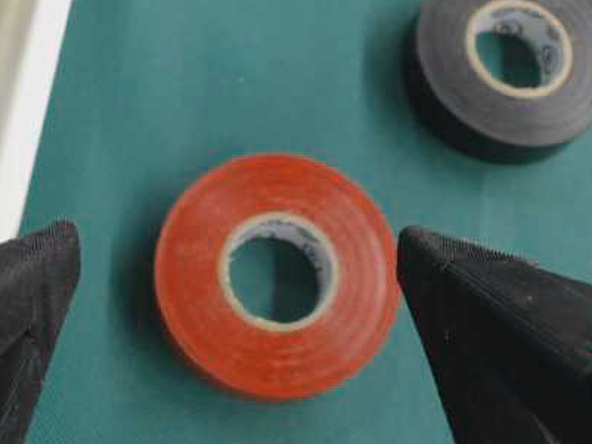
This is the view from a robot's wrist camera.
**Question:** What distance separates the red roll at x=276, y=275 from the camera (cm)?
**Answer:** Depth: 29 cm.

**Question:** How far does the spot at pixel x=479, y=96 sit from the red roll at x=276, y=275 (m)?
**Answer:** They're about 0.09 m apart.

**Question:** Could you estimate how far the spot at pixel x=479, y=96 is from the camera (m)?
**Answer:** I'd estimate 0.31 m.

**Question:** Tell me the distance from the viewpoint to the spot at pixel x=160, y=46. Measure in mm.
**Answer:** That's 310 mm.

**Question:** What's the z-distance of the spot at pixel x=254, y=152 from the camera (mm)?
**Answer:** Maybe 306 mm.

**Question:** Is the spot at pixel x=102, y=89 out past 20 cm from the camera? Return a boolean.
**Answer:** true

